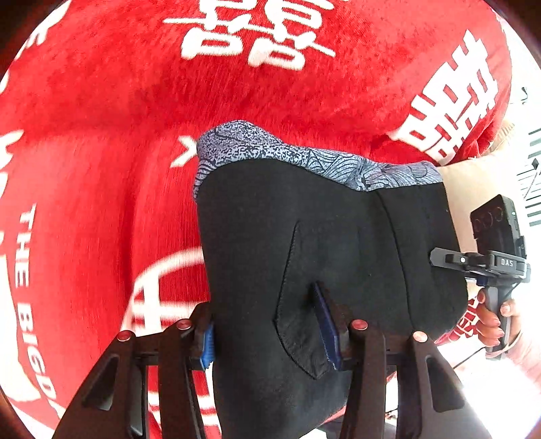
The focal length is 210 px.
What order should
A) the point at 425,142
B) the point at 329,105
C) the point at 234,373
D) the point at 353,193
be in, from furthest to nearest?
the point at 425,142, the point at 329,105, the point at 353,193, the point at 234,373

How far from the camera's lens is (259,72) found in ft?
0.621

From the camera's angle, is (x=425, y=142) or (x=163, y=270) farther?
(x=425, y=142)

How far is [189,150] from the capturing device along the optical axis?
0.247 meters

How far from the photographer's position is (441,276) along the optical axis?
0.166m

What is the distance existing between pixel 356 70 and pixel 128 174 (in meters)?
0.319

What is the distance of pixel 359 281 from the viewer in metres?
0.141

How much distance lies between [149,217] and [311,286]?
20.2 cm

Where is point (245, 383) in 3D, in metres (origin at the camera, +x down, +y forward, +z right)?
(0.079, 0.086, -0.013)

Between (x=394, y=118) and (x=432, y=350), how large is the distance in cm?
34.9

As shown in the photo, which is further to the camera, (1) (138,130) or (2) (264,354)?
(1) (138,130)

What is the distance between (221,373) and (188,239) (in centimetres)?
15.7

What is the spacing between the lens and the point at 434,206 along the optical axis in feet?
0.598

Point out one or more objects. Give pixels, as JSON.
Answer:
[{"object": "folded pants", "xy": [338, 243]}, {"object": "red cloth", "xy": [101, 135]}]

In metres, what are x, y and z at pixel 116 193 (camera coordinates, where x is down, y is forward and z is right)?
(-0.046, 0.205, -0.192)

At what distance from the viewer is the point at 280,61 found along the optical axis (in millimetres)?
176

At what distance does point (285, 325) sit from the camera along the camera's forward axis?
9.9 cm

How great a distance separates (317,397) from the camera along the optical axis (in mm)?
95
